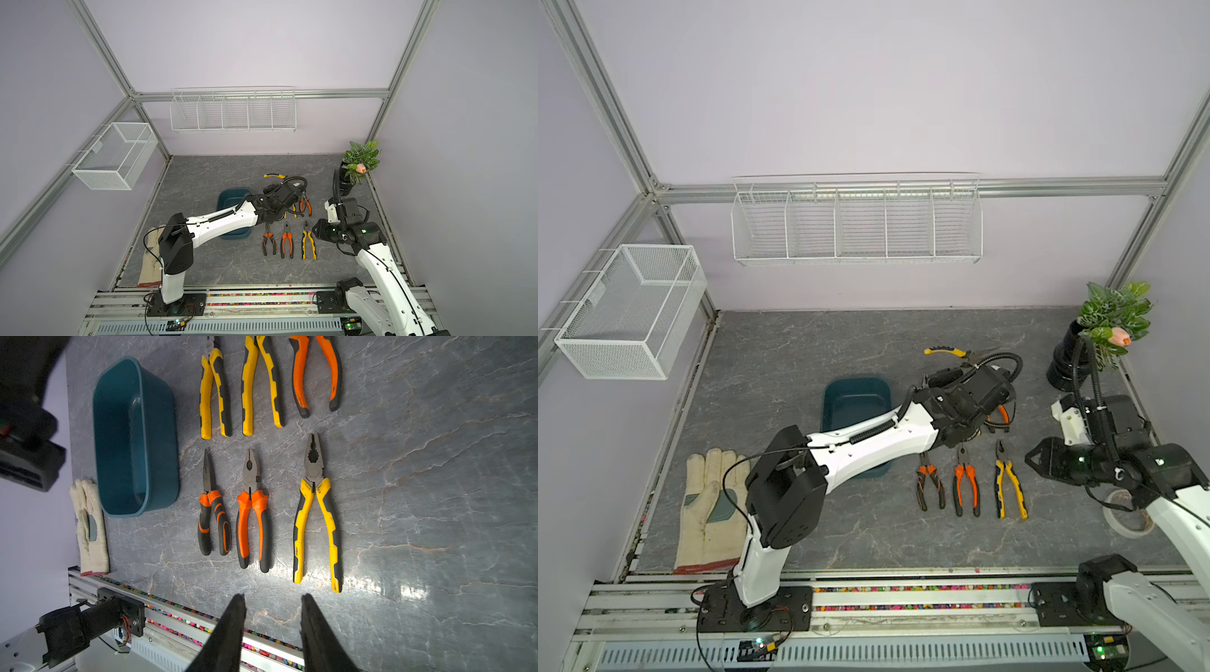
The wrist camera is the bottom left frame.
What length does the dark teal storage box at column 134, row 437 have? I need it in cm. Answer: Roughly 24 cm.
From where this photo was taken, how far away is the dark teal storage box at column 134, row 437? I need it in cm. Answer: Close to 40 cm.
